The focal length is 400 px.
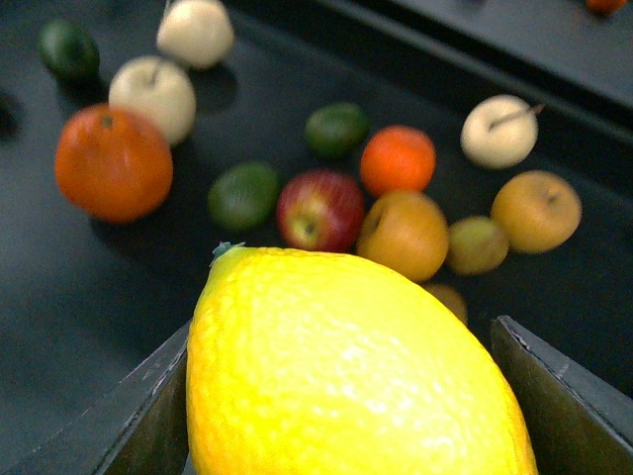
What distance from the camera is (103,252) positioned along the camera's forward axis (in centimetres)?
36.9

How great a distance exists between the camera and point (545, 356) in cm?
7.9

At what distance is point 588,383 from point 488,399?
2.1cm

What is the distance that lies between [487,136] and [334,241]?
0.244 meters

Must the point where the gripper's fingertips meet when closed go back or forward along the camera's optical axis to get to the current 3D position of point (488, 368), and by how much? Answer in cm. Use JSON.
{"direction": "back", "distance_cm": 2.6}

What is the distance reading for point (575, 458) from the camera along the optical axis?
0.071m

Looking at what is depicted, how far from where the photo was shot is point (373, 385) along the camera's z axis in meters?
0.062

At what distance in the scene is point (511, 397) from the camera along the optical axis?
7.6 cm

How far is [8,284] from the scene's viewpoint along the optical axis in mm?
346

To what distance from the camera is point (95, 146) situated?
0.317 m

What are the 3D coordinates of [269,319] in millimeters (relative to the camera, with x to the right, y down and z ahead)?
(-8, 13, 68)

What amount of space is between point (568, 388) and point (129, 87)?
0.419m

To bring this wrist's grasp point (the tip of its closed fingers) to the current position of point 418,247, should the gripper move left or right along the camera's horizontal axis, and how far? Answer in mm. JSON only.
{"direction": "right", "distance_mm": 79}

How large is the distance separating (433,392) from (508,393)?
21mm

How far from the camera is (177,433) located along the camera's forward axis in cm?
7.8

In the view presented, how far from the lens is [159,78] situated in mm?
395

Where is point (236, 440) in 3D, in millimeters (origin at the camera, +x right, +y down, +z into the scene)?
(-13, 32, 62)

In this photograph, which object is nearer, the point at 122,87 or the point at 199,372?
the point at 199,372

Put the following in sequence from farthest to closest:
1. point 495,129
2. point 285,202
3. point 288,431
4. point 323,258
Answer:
point 495,129
point 285,202
point 323,258
point 288,431

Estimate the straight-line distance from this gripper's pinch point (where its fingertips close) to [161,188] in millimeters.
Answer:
307

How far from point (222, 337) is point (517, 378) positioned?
0.064 metres

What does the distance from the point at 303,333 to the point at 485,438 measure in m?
0.034

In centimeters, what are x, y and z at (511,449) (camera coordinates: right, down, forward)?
(3.3, 3.5, 6.5)

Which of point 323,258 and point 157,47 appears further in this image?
point 157,47

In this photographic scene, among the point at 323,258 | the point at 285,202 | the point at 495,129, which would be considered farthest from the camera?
the point at 495,129

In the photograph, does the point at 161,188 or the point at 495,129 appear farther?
the point at 495,129

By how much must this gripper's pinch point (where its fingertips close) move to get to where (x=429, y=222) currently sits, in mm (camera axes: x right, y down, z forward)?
(91, -40, 244)
